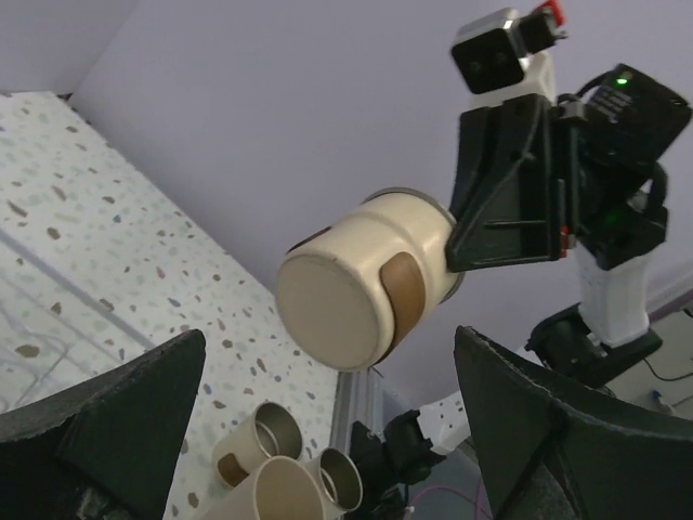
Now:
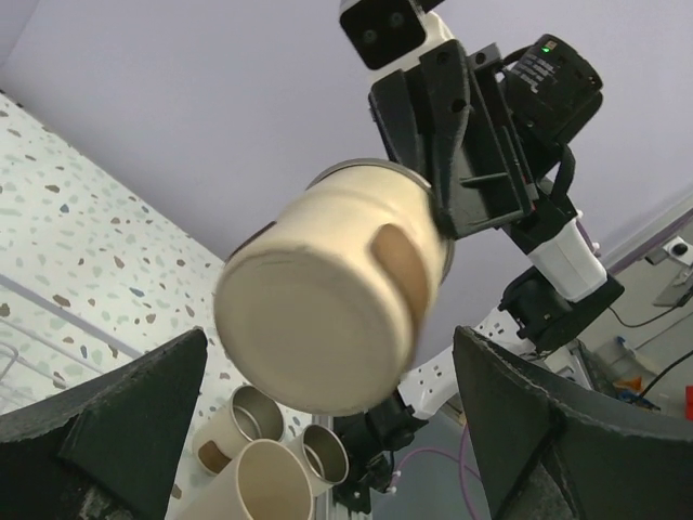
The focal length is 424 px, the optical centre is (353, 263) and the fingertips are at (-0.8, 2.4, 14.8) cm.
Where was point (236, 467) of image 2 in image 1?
[254, 482]
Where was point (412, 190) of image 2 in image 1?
[437, 225]
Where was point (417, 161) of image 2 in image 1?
[461, 198]
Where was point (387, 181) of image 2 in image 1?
[418, 213]
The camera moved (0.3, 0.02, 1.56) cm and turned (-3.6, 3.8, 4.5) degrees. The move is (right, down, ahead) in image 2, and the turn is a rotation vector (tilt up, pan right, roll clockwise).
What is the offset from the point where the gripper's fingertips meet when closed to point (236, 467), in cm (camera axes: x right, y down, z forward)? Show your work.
Match in image 1: (254, 482)
Lens distortion: small
With the camera's turn undone = (254, 482) rotated by (3.6, -3.8, -4.5) degrees = (244, 460)
Parallax in x = 244 − 236 = 8 px, too small to triangulate
Depth ≈ 35.3 cm
Right of the camera ≈ -9.8 cm
Down from the camera ≈ 17.2 cm
From the fingertips = (right, down, depth) − fingertips = (-9.8, 17.2, 35.3) − (-0.8, 2.4, 14.8) = (-9.0, 14.8, 20.5) cm
Would the fingertips close on that exact spot? no
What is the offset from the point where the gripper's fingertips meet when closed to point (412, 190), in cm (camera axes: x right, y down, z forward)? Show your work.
Match in image 1: (437, 225)
Lens distortion: small
With the camera's turn undone = (437, 225) rotated by (3.6, -3.8, -4.5) degrees = (404, 193)
Parallax in x = 404 − 412 = -8 px, too small to triangulate
Depth ≈ 16.9 cm
Right of the camera = (x − centre x) × depth ÷ focal length = (412 − 353) × 16.9 ÷ 424 = 2.4 cm
Down from the camera = (y − centre y) × depth ÷ focal length = (190 − 263) × 16.9 ÷ 424 = -2.9 cm
From the fingertips = (right, down, depth) − fingertips = (2.4, -2.9, 16.9) − (-0.8, 2.4, 14.8) = (3.2, -5.3, 2.1) cm
Would the fingertips close on that exact spot? no
